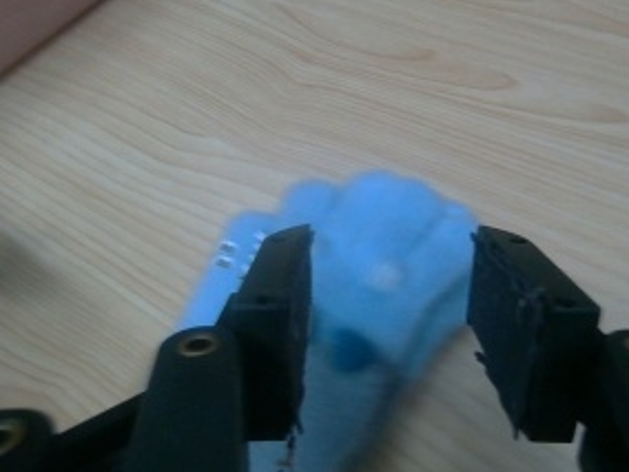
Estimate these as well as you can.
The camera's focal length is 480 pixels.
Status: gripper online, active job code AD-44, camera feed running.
The spot at pixel 331,94 or the spot at pixel 317,470: which one is nearer the camera? Answer in JSON. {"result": "spot at pixel 317,470"}
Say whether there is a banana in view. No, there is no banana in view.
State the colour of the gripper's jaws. The gripper's jaws are black.
Can you tell if the spot at pixel 326,78 is more than 0.1 m away from the camera? Answer in JSON. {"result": true}
What's the z-distance of the spot at pixel 621,251 from the camera (m)? Answer in JSON. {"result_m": 0.163}
How far does the camera sit from the blue gloves @ 386,255 (m)? Answer in JSON. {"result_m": 0.149}
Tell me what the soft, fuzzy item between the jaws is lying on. The soft, fuzzy item is lying on a surface with a wood-grain pattern.
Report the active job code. AD-44
